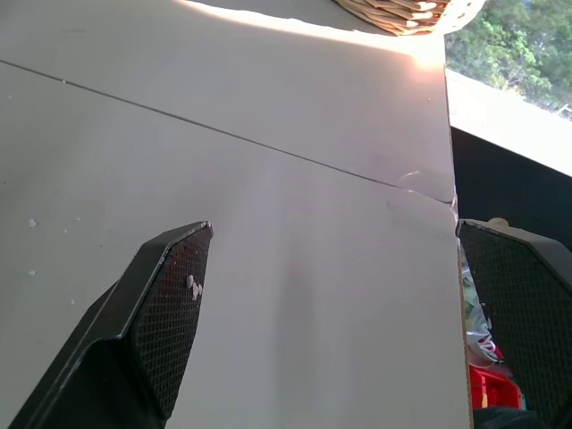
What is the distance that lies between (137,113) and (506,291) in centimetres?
23.1

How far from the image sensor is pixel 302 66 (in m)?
0.314

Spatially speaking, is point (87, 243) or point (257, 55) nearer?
point (87, 243)

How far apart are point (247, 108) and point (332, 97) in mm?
82

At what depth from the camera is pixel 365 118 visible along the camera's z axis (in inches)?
11.89

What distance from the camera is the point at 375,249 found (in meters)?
0.230

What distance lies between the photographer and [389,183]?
0.881ft

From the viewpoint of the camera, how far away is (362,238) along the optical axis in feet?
0.761

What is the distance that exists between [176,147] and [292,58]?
152 mm

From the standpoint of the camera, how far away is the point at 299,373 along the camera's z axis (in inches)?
6.72

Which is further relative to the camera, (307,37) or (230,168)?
(307,37)

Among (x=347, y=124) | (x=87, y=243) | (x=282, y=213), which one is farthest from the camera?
(x=347, y=124)

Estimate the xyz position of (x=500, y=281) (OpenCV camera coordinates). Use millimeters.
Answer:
(51, 16, 82)

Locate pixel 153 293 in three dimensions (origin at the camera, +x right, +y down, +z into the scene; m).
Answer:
(-0.023, 0.014, 0.064)

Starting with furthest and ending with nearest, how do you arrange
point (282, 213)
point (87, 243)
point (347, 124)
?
point (347, 124), point (282, 213), point (87, 243)

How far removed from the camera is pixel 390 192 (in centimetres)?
26.3

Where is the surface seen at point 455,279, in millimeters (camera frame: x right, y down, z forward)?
(117, 44, 236)

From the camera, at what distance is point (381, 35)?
1.225 ft

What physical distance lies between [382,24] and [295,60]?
0.111 metres

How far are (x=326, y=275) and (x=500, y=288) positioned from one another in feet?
0.426

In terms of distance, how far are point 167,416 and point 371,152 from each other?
250 mm

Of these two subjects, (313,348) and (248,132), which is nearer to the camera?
(313,348)

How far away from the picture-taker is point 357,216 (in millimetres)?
241
